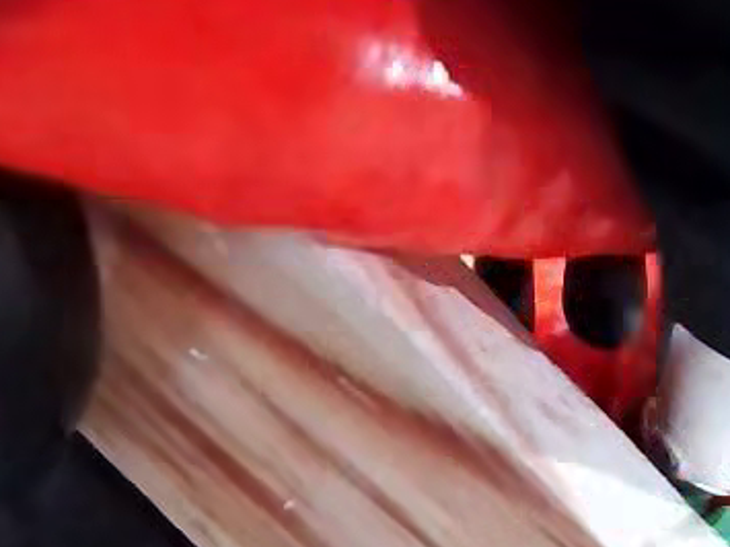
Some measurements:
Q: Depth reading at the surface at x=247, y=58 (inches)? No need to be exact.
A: About 3 inches.
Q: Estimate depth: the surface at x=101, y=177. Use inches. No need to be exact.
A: About 3 inches.
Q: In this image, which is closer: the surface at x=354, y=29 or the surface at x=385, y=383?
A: The surface at x=354, y=29.
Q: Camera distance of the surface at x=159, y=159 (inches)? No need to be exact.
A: About 3 inches.
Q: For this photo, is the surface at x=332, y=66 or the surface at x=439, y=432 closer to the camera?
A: The surface at x=332, y=66.
